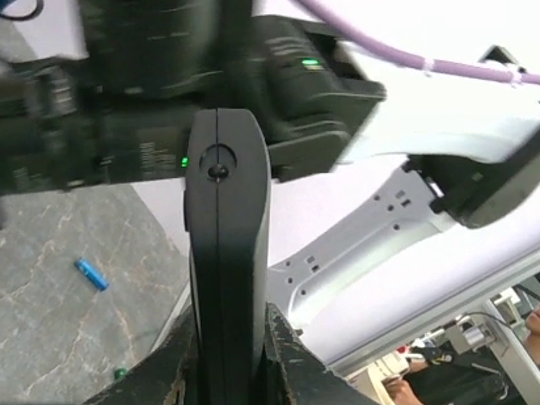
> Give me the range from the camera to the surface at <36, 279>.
448 mm
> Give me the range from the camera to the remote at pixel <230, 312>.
87 mm
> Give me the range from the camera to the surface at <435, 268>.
862 mm
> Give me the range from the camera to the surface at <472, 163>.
426 mm
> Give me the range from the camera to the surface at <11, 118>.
215 mm
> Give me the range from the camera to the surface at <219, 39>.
217 mm
